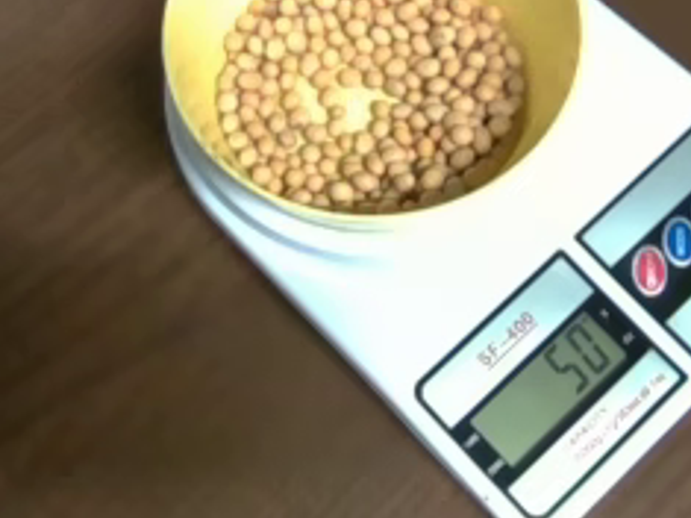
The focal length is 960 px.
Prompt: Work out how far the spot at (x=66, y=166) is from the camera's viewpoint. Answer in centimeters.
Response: 34.9 centimetres.

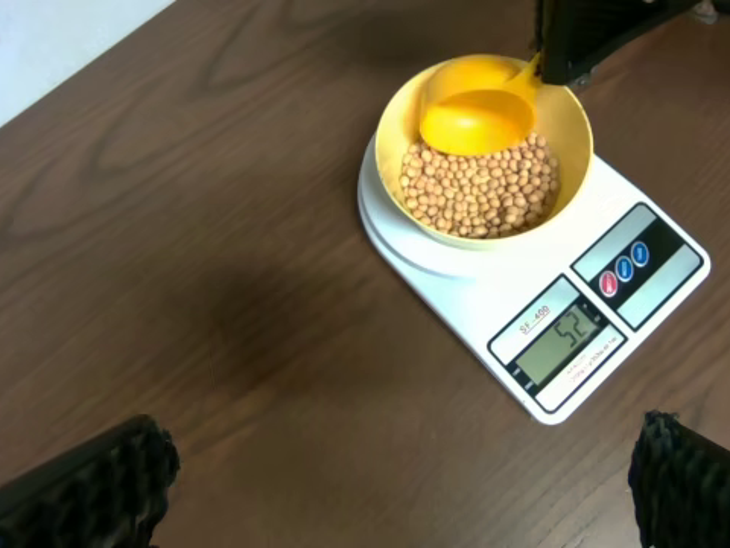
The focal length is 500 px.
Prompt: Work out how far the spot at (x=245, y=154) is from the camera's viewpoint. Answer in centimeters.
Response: 39.5 centimetres.

